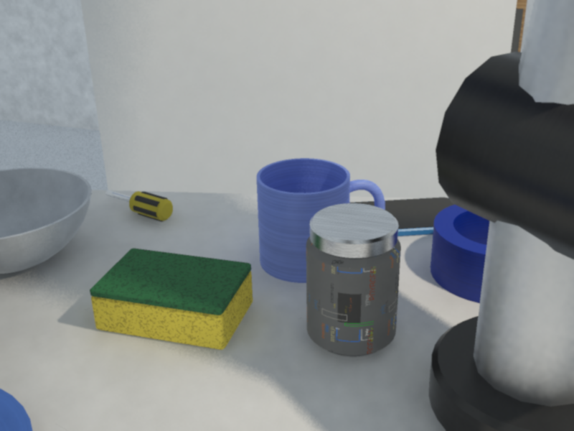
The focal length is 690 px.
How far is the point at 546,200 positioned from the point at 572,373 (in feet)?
0.412

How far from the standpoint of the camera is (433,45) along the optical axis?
101.7cm

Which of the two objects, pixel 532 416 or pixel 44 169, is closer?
pixel 532 416

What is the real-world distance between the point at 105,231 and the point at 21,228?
8.8 cm

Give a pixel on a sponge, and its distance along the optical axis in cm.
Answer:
(173, 297), 53.8 cm

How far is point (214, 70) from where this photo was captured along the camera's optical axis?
1067 mm

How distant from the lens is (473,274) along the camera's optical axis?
0.585m

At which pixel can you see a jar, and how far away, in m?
(352,279), 0.493 m

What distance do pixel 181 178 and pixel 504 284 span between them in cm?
81.0

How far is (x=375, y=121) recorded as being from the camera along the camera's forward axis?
107.6 cm

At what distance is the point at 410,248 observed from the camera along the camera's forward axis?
682 mm

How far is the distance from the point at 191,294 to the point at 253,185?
0.614 meters

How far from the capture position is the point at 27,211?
73.4 cm

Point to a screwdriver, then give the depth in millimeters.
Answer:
(146, 204), 742 millimeters

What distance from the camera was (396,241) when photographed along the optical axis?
50.6 centimetres

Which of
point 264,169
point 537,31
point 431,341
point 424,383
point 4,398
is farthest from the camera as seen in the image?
point 264,169

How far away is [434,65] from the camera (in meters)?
1.029

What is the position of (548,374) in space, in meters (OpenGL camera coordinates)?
(0.158, -0.096, -0.417)

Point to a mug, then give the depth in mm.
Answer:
[298,209], 596 mm

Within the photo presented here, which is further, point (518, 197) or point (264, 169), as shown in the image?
point (264, 169)

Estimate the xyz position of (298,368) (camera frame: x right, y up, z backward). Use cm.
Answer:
(0.8, -11.5, -51.9)
